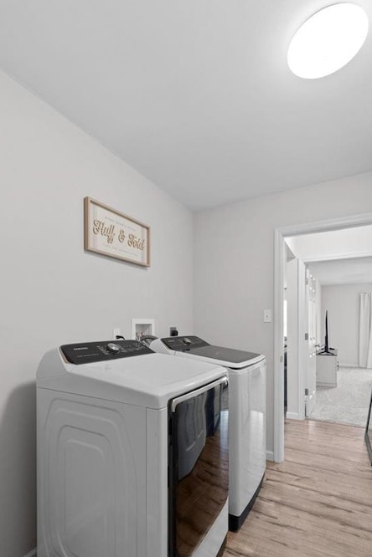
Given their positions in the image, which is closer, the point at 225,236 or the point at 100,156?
the point at 100,156

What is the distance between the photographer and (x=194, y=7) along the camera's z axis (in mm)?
1299

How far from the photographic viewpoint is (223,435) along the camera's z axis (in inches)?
53.5

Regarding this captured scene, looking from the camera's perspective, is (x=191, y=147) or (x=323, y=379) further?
(x=323, y=379)

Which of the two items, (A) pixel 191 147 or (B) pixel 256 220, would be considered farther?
(B) pixel 256 220

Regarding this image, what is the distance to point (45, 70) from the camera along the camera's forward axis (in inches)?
61.6

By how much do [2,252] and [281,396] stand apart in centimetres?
237

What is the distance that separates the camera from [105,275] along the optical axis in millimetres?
2015

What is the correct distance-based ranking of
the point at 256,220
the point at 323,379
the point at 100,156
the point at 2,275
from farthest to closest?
the point at 323,379 → the point at 256,220 → the point at 100,156 → the point at 2,275

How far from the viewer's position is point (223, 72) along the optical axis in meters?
1.60

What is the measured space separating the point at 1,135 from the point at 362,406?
5236mm

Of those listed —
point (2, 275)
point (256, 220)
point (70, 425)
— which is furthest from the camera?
point (256, 220)

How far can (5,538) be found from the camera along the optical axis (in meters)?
1.22

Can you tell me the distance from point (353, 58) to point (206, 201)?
1.66m

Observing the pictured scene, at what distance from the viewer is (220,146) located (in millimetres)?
2223

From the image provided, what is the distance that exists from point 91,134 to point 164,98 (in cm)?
55

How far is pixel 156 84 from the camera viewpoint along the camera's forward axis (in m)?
1.66

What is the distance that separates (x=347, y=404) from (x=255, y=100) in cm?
449

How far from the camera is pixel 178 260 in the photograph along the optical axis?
117 inches

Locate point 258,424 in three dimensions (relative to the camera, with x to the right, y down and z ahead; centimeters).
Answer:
(49, 101, 194)

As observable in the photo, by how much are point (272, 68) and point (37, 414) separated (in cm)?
192

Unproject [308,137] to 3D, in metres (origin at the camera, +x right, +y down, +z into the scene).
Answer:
(0.78, -0.87, 2.12)

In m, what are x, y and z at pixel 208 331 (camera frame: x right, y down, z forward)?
(0.22, 0.57, 3.04)
